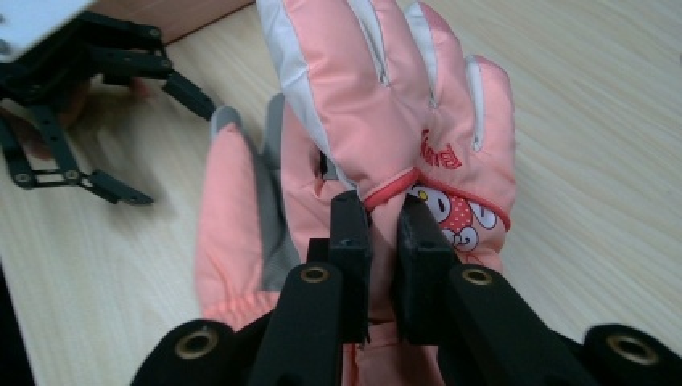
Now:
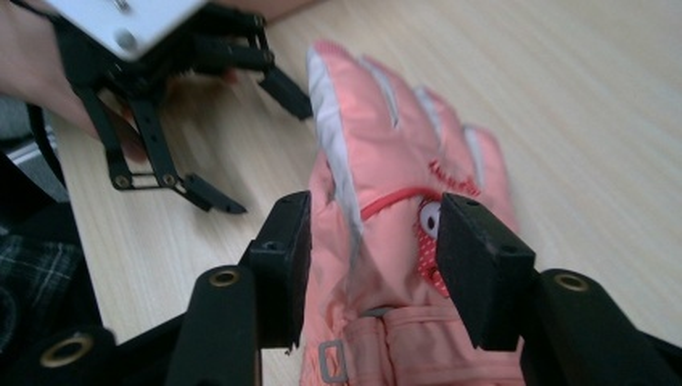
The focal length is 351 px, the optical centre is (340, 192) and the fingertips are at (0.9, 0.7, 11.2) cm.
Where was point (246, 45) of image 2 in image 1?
[145, 54]
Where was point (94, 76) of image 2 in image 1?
out of view
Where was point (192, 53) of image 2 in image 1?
[90, 64]
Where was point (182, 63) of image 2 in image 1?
[81, 73]
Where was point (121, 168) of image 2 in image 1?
[22, 166]
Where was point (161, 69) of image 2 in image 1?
[58, 78]
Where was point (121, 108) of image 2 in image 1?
[25, 114]
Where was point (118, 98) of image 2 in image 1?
[20, 106]
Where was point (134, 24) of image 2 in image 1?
[8, 33]
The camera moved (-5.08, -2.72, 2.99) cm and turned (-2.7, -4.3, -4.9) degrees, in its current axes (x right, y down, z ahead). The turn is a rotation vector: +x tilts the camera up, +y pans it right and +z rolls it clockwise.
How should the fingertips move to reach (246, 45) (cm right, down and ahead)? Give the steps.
In image 1: (145, 54)
Lens distortion: small
With the camera's turn undone = (145, 54) rotated by (2.7, 4.3, 4.9) degrees = (187, 25)
Parallax in x = 187 − 246 = -59 px
Pixels from centre = 187 − 340 = -153 px
Depth = (focal length × move right − pixels from centre × move ahead) ÷ parallax = (351 × (-5.08) − (-153) × 2.99) ÷ (-59) = (-1783.08 − (-457.47)) ÷ (-59) = -1325.61 ÷ (-59) = 22.5 cm
Right of the camera = (x − centre x) × depth ÷ focal length = (246 − 340) × 22.5 ÷ 351 = -6.0 cm
Down from the camera = (y − centre y) × depth ÷ focal length = (45 − 192) × 22.5 ÷ 351 = -9.4 cm
From the fingertips = (right, down, depth) − fingertips = (-6.0, -9.4, 22.5) − (0.9, 0.7, 11.2) = (-6.9, -10.1, 11.3) cm
Would closing now pinch that exact spot? no
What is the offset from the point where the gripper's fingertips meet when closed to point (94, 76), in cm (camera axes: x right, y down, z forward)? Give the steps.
In image 1: out of view, so can't triangulate
Depth by eye ≈ 17.1 cm
Right of the camera = (x − centre x) × depth ÷ focal length = (94 − 340) × 17.1 ÷ 351 = -12.0 cm
Down from the camera = (y − centre y) × depth ÷ focal length = (76 − 192) × 17.1 ÷ 351 = -5.7 cm
From the fingertips = (right, down, depth) − fingertips = (-12.0, -5.7, 17.1) − (0.9, 0.7, 11.2) = (-12.9, -6.4, 5.9) cm
Would closing now pinch that exact spot? no
